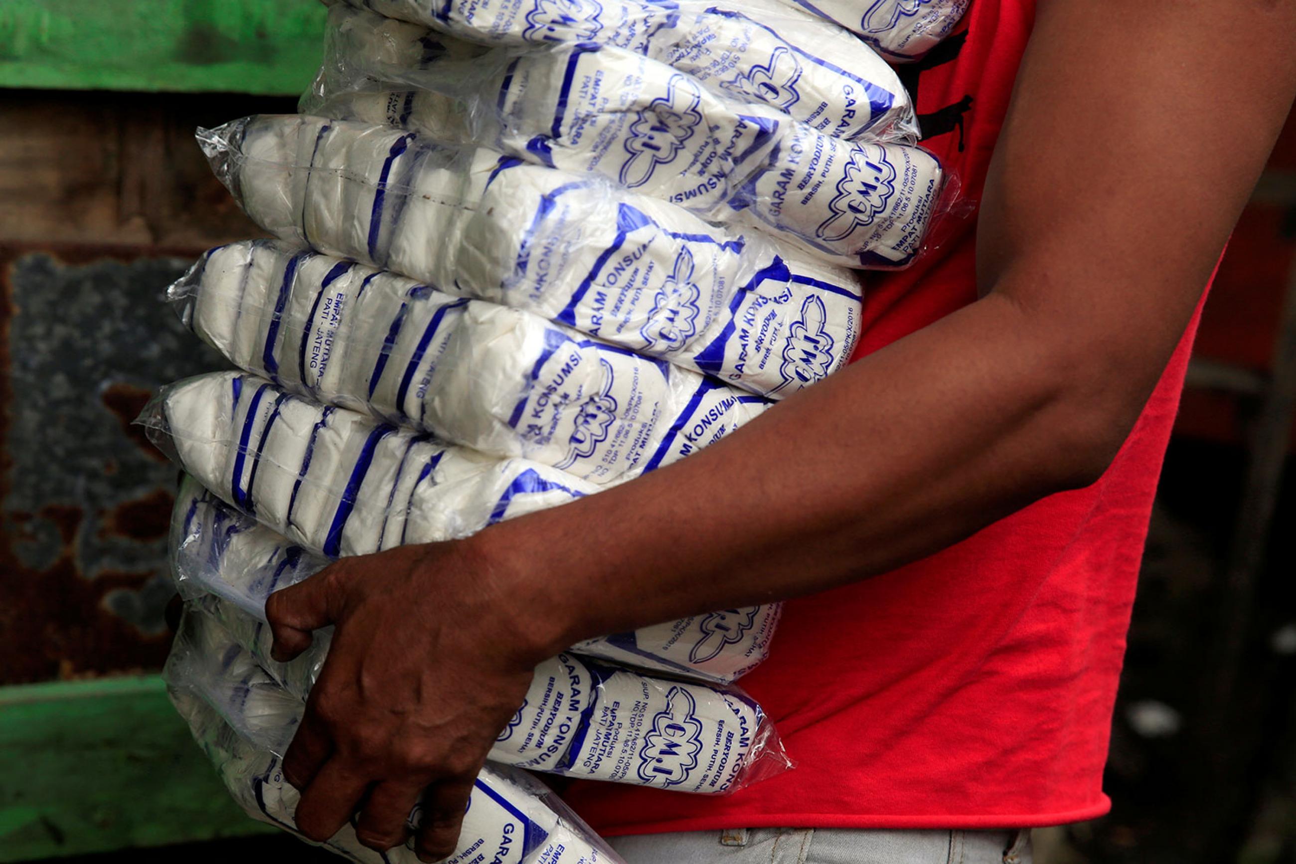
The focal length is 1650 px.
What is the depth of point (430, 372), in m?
0.80
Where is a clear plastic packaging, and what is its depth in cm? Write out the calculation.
Location: (545, 245)
Edge pixels: (202, 136), (850, 338)
Size in the image = √((850 − 202)² + (338 − 136)²) = 679 px
Physical size ≈ 34.0 cm
Distance from the camera = focal length × physical size ÷ size in the image = 1650 × 34.0 ÷ 679 = 82.6 cm
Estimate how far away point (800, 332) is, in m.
0.85
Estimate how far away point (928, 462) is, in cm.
74.5
